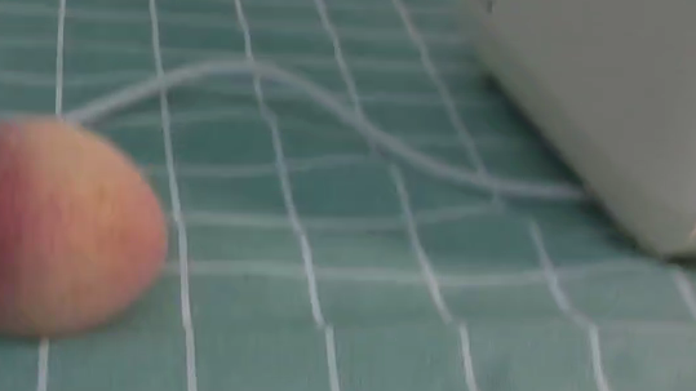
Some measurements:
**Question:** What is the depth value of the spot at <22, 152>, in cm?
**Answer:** Estimated at 33.9 centimeters.

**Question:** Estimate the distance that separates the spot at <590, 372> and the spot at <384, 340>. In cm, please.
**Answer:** 7.1 centimeters or so.

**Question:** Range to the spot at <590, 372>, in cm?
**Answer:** Roughly 40.0 centimeters.

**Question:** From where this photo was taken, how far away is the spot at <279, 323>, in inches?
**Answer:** Close to 15.3 inches.

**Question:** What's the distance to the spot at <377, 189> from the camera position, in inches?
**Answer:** About 19.0 inches from the camera.

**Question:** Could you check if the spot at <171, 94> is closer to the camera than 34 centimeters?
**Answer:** no

